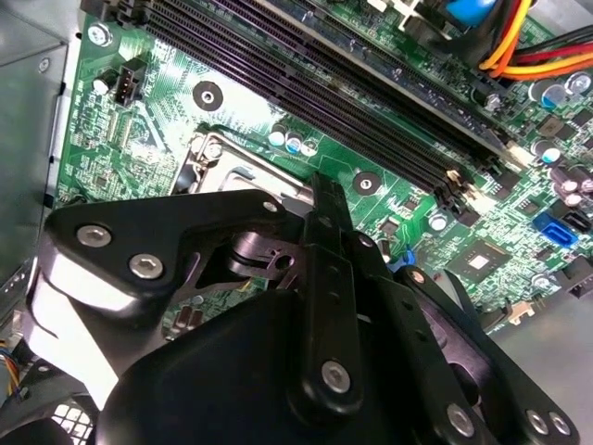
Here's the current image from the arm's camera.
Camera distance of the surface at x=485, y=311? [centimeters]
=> 19.8 centimeters
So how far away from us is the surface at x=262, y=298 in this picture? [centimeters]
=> 8.3 centimeters
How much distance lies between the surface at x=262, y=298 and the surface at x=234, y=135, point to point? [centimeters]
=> 9.0 centimeters
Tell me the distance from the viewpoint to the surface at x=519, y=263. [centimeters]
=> 17.8 centimeters
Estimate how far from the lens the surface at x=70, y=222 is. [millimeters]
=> 71 millimeters
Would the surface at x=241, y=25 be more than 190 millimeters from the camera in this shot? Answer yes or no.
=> no
